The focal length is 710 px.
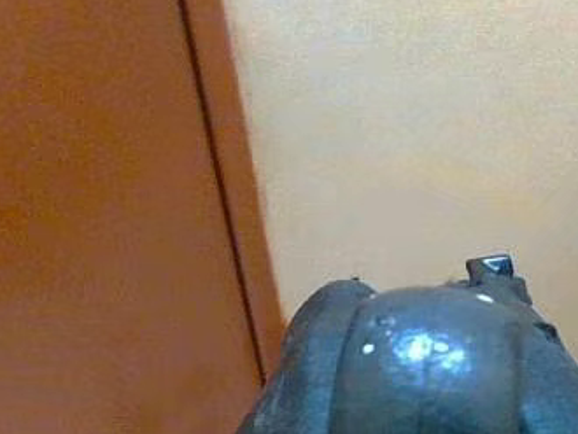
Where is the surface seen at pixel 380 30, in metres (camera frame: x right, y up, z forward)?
(0.078, 0.155, 0.595)

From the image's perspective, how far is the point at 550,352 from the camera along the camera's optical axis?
67mm

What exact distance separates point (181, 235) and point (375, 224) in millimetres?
195

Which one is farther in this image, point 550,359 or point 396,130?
point 396,130

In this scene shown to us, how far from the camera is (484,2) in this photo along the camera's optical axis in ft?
1.867

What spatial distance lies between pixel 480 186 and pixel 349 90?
0.485 feet

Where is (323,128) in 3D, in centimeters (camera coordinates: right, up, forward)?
(3.2, 7.9, 64.6)

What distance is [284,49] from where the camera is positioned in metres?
0.620

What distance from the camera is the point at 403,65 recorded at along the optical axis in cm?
60.4

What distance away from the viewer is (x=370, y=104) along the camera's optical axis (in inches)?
24.63

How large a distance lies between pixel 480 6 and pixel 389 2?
0.243ft

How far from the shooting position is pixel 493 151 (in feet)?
2.038

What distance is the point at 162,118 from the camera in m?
0.657

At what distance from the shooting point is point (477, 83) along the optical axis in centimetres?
59.8

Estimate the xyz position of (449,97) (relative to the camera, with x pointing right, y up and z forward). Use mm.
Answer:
(139, 104, 608)

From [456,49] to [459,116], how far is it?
0.189ft

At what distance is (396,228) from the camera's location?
2.210 feet

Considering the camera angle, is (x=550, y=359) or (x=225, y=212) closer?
(x=550, y=359)

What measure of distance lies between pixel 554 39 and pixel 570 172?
0.120m
